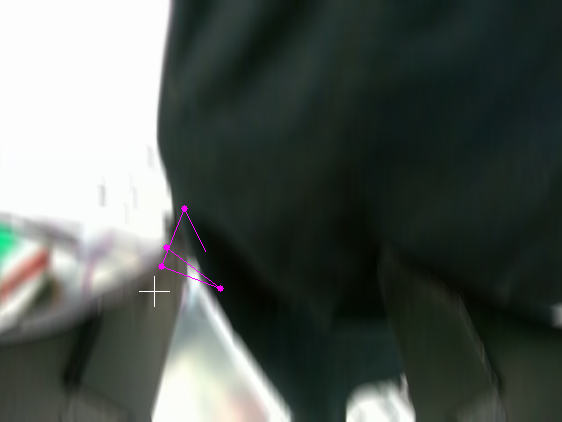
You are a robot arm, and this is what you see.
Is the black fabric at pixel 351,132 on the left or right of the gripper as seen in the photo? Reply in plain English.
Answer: I'm going with right.
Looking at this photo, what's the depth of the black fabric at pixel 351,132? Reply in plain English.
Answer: Around 12.1 cm.
